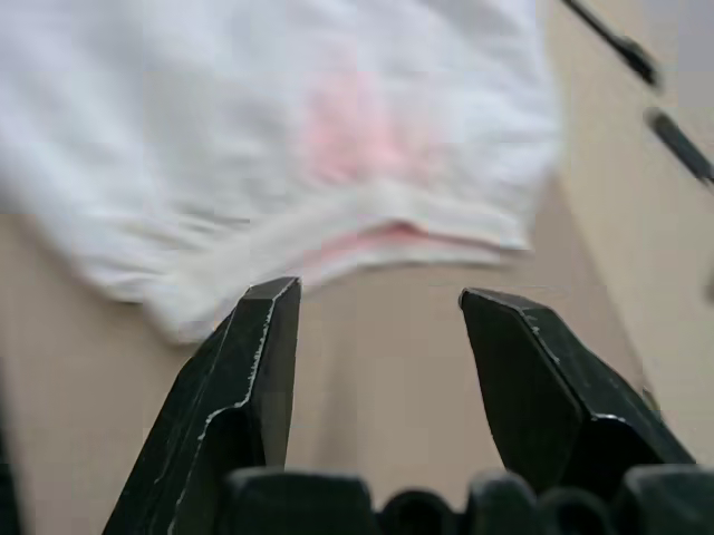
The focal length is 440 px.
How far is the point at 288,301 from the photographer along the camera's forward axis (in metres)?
0.085

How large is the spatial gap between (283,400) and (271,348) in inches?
0.51

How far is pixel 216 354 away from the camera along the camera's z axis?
6.5 cm

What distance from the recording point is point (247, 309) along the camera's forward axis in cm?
7.4

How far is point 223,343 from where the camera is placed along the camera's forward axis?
0.067 m

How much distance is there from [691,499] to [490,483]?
23 millimetres

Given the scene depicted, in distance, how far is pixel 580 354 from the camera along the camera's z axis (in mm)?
67

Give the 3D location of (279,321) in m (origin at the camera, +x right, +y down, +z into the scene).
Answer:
(-0.012, 0.010, 0.075)

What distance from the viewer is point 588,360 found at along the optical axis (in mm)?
65

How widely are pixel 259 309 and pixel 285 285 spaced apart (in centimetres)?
1.6

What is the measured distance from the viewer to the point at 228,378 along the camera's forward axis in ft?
0.201

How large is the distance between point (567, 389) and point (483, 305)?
29mm

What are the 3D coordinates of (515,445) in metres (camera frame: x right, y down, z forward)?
(0.028, 0.030, 0.074)

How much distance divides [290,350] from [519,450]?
0.045 m

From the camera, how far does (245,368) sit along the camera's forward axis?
63 mm

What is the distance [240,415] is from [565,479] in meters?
0.046

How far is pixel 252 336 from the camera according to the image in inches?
2.67

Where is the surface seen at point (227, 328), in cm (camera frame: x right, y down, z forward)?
(-2.0, 1.0, 7.0)
